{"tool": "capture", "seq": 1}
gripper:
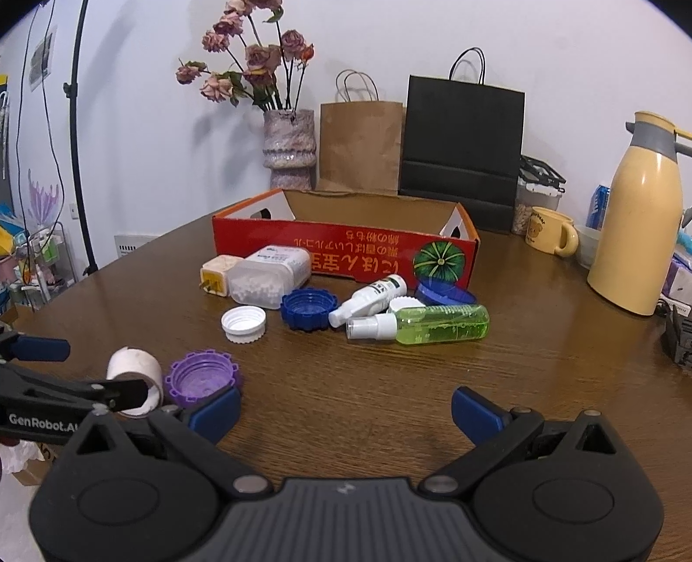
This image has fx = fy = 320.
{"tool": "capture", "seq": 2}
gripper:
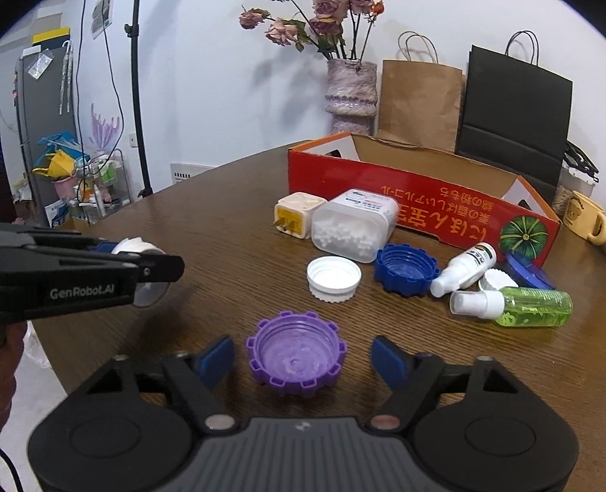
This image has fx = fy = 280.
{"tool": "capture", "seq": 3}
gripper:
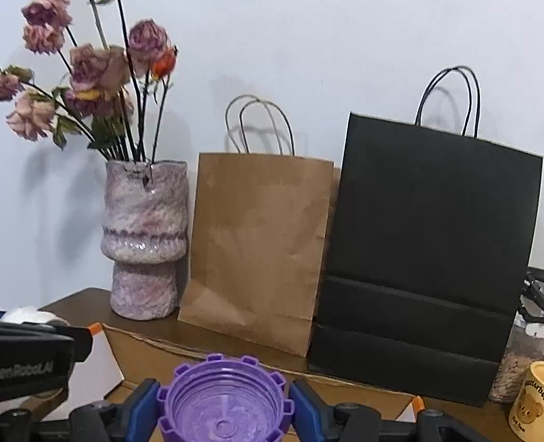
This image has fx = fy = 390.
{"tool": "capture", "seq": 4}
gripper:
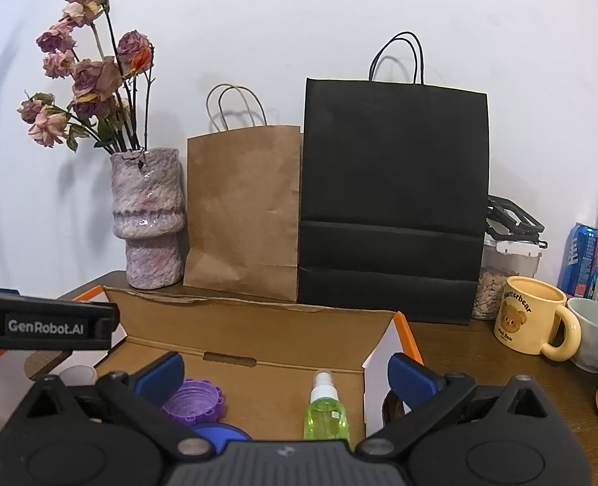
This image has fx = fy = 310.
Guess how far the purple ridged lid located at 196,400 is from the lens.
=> 21.5 centimeters
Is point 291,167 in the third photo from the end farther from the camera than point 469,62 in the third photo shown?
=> Nope
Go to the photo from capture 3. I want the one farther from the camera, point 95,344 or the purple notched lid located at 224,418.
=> Point 95,344
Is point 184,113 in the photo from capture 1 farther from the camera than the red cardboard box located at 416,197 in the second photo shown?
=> Yep
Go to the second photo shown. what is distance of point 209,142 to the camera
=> 102.8 centimeters
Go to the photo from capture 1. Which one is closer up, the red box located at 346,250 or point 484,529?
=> Point 484,529
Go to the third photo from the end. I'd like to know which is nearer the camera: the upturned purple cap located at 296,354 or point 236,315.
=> The upturned purple cap located at 296,354
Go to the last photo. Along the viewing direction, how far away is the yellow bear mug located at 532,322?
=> 30.1 centimeters
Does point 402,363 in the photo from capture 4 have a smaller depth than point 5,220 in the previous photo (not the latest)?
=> Yep
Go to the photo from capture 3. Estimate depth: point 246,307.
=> 54.4 centimeters
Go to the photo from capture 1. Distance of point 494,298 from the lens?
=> 37.5 centimeters
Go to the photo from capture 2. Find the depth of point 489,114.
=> 43.8 centimeters
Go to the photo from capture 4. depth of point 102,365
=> 27.3 centimeters
